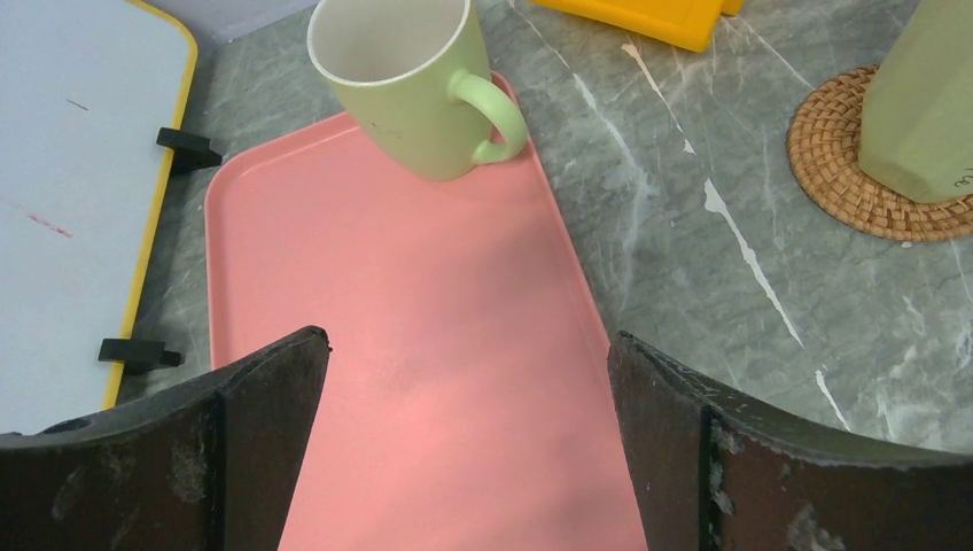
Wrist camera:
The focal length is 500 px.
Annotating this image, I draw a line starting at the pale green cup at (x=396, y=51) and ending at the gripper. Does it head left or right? right
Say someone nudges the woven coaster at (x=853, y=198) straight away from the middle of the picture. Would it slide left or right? right
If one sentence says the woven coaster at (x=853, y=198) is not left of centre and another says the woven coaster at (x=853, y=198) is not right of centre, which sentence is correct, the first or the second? the first
